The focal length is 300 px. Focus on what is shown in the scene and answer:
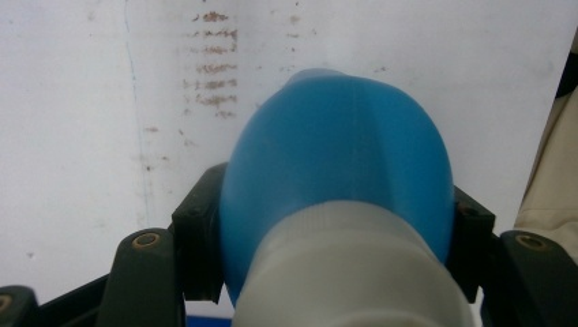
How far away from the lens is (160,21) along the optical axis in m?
0.207

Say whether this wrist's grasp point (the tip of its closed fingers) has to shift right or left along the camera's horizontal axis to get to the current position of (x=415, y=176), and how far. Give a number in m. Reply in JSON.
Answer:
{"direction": "right", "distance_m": 0.023}

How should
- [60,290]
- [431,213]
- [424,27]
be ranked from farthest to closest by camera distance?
1. [60,290]
2. [424,27]
3. [431,213]

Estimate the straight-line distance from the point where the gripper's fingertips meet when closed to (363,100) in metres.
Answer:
0.044

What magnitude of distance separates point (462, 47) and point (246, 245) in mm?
210

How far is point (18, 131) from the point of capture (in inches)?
9.13

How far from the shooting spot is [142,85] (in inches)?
8.64

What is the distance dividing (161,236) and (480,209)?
8.4 cm

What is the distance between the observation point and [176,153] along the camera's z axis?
23.4 cm

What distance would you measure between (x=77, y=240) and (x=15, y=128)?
0.338ft

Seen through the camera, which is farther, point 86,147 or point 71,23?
point 86,147

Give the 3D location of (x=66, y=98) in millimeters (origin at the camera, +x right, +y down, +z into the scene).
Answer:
(-170, -50, 224)

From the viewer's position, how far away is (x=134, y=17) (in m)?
0.206

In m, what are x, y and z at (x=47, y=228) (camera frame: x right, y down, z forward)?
(-0.211, 0.056, 0.255)

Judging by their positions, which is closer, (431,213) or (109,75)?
(431,213)

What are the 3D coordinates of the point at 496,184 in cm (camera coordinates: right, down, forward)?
(16.1, 1.6, 22.7)

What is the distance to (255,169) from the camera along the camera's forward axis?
74 millimetres

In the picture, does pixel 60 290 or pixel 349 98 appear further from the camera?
pixel 60 290

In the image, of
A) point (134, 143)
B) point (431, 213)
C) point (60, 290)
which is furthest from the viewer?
point (60, 290)

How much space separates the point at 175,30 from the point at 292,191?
0.190 metres

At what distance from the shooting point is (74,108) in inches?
8.88

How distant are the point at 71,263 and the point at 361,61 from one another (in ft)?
0.989

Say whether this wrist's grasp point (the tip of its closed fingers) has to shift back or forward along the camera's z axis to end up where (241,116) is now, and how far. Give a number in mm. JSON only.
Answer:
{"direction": "forward", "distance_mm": 110}

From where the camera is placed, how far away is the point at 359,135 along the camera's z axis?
0.073m

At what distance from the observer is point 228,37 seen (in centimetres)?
20.8

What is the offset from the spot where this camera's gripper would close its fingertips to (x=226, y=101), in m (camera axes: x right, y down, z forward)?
(-0.056, -0.054, 0.108)

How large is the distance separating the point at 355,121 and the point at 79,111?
0.774 feet
